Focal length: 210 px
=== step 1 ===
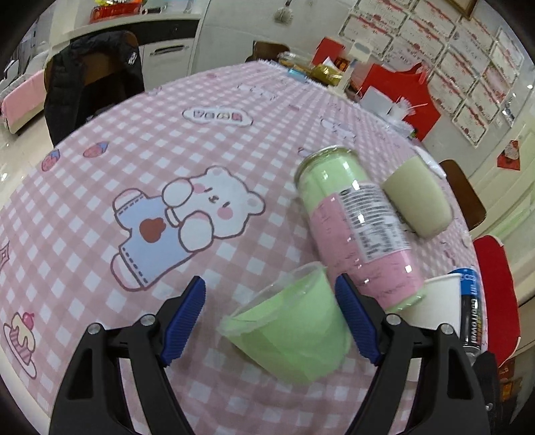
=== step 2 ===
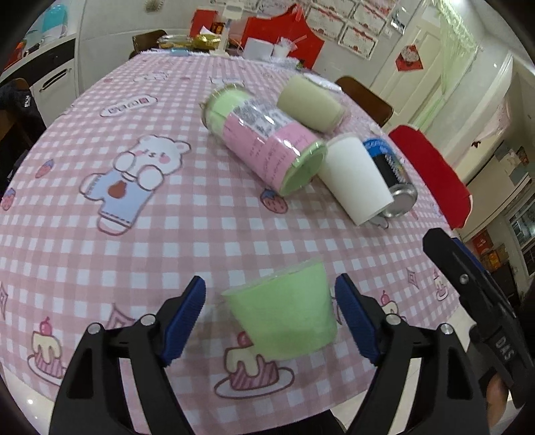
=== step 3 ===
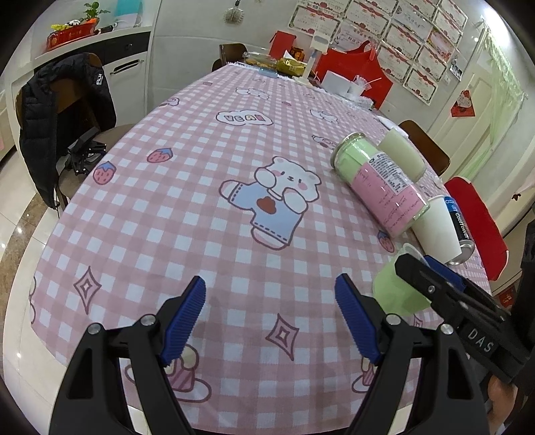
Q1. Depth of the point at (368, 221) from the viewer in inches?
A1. 9.1

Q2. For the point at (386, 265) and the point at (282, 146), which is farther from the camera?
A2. point at (282, 146)

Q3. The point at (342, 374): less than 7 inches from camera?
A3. Yes.

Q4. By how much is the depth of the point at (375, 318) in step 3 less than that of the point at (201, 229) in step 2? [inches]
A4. 3.4

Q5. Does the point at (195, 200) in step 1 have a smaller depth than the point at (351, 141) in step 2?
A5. Yes.

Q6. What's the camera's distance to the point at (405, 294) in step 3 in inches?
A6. 4.9

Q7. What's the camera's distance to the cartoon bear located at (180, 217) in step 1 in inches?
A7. 5.8

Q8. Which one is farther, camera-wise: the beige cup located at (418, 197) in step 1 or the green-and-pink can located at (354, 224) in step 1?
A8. beige cup

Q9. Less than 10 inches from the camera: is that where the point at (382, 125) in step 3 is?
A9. No.

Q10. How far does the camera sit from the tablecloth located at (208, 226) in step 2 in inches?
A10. 6.3

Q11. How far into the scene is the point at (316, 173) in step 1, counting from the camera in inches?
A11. 5.9

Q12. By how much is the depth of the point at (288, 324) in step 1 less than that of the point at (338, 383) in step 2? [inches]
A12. 1.6

